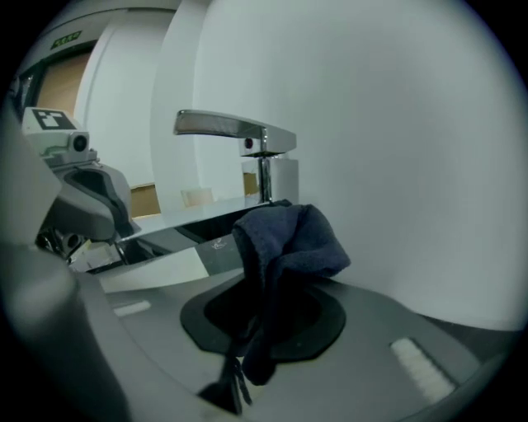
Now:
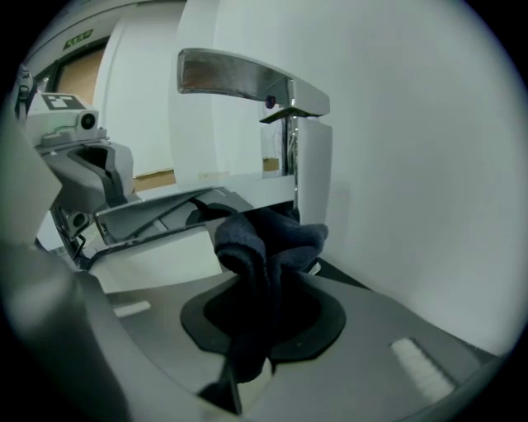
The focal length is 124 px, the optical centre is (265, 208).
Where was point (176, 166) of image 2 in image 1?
[158, 181]
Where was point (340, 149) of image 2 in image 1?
[308, 172]
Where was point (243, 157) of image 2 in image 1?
[224, 175]
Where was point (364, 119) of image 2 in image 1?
[327, 147]
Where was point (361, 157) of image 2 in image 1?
[325, 179]
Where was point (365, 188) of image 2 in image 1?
[330, 204]
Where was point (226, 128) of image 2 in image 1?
[207, 145]
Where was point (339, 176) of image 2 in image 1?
[308, 195]
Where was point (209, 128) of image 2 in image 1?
[191, 145]
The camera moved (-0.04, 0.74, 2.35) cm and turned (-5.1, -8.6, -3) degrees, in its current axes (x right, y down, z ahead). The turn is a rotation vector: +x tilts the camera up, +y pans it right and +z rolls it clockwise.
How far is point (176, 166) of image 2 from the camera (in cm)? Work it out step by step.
Match in image 1: (158, 181)
Lens distortion: too large to triangulate
Depth ≈ 45.4 cm
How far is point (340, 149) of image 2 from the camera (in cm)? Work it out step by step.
Match in image 1: (308, 172)
Lens distortion: too large to triangulate
Depth ≈ 11.2 cm
